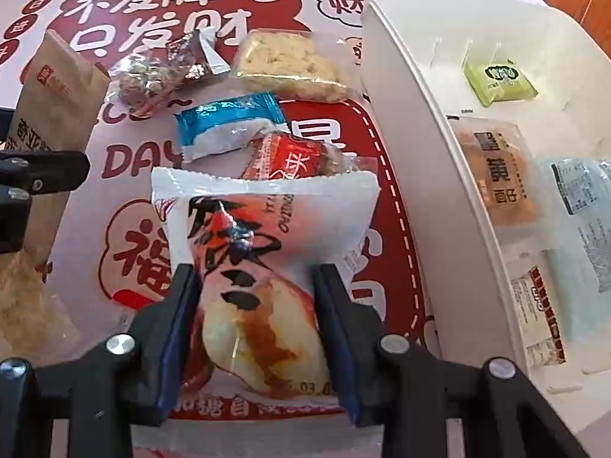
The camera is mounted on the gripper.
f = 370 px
[request] I'm trying to figure out the layout here. Is the green sachet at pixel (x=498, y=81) on the left or the right of the blue packet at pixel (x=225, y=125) in the photo? Format: JSON
[reply] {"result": "right"}
[request] Is the blue packet too wide to be grasped by fingers that can open only to 23mm? Format: JSON
[reply] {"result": true}
